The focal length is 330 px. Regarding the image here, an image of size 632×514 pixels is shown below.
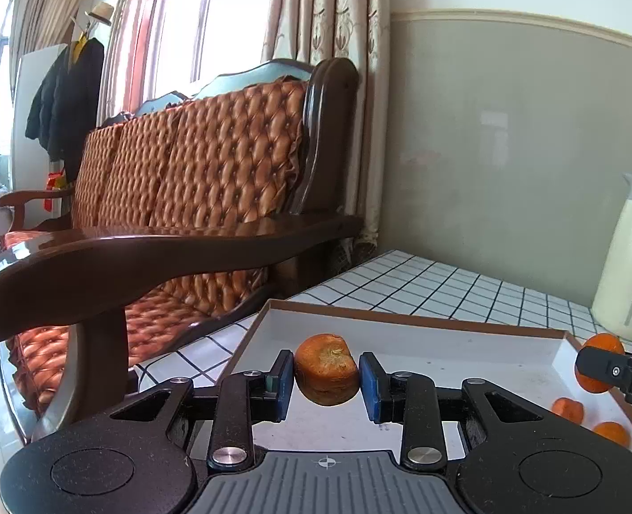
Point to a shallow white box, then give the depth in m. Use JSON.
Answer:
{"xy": [416, 328], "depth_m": 0.305}

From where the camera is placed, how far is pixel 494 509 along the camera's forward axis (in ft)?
0.124

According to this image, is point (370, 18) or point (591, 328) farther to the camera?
point (370, 18)

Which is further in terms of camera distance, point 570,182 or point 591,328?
point 570,182

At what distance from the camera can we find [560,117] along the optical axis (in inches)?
18.22

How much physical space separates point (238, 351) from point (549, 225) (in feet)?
1.944

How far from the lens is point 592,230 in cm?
46.4

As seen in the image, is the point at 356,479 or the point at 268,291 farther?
the point at 268,291

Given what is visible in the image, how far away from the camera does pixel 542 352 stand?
0.288m

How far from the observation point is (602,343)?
0.151 m

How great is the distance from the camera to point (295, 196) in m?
0.615

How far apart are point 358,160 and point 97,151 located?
130.4 centimetres

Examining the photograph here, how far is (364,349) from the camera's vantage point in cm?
31.4

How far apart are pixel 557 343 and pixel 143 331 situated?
0.666 meters

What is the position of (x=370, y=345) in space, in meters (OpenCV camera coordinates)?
(0.053, 0.086, 0.313)

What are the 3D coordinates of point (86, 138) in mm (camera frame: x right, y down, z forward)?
(-1243, -664, 1408)

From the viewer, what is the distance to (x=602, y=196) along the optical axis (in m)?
0.440

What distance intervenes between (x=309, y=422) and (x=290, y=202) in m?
0.453
